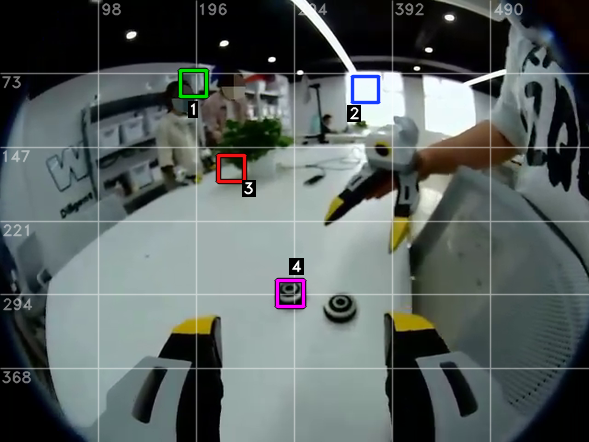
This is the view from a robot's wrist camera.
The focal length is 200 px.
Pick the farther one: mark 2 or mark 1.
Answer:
mark 2
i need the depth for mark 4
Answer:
around 0.26 m
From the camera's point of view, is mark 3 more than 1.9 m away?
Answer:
no
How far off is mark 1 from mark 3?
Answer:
around 1.98 m
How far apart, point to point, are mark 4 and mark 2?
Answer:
around 5.35 m
